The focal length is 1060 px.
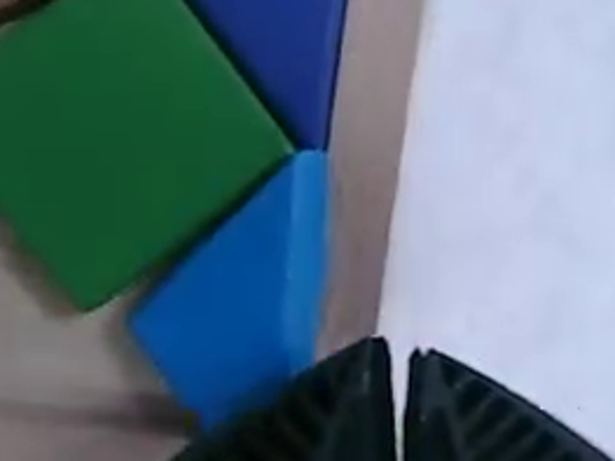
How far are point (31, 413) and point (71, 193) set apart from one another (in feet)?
0.10

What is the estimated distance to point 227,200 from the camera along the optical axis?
0.14m

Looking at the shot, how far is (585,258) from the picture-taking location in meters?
0.15

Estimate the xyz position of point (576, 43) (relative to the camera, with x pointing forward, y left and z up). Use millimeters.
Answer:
(144, -37, 26)

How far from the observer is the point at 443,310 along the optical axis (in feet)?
0.49

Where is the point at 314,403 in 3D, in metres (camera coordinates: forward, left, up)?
(0.117, -0.001, -0.019)

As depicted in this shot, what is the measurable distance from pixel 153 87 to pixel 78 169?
15mm

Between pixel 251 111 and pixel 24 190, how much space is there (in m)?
0.03

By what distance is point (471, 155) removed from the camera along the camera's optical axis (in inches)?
5.74

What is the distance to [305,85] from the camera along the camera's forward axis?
0.14 m

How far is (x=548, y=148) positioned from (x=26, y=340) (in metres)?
0.08

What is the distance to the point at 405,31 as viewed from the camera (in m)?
0.14

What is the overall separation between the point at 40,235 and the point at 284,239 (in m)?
0.03

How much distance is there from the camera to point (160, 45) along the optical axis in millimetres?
138

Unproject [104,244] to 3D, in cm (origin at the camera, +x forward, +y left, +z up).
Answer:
(14.3, 2.6, -0.2)

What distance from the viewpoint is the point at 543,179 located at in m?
0.15

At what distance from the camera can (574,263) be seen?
14.6 cm
